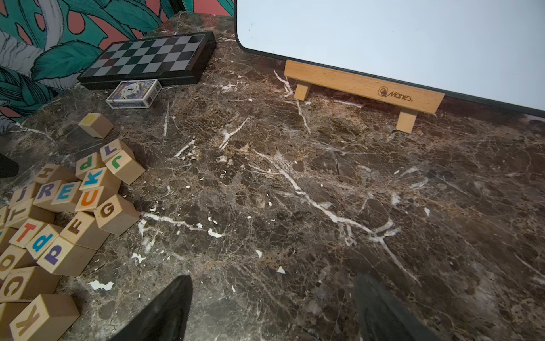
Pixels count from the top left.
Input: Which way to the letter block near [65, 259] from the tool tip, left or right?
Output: left
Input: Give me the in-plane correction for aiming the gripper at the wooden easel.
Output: right by 16.7 cm, up by 6.2 cm
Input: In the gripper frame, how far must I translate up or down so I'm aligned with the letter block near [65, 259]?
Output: down by 8.1 cm
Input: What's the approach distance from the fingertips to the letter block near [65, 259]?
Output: 8.3 cm
